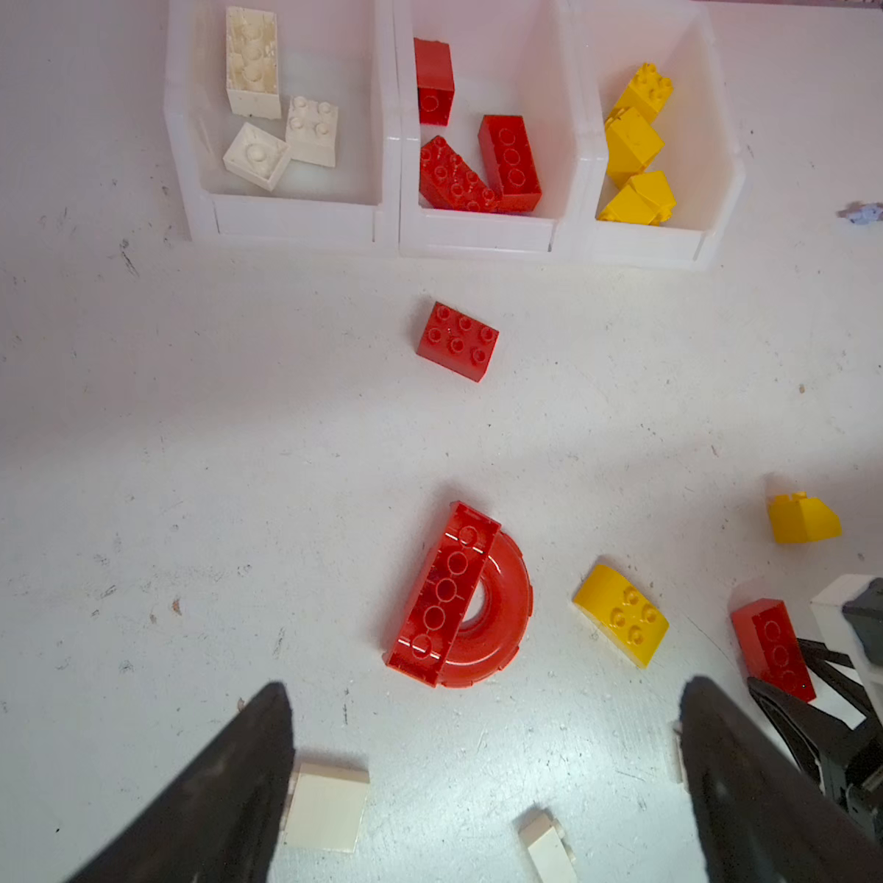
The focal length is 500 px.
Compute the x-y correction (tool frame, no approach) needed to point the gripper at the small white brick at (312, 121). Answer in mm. 113 mm to the left, 114 mm up.
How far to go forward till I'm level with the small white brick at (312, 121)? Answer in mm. 327 mm.
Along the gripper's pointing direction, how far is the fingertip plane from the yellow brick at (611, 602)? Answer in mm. 179 mm.
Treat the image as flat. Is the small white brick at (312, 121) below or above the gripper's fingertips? Above.
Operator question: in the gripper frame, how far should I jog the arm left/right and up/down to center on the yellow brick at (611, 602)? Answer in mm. 86 mm to the right, 149 mm down.
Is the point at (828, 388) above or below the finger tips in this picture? Above.
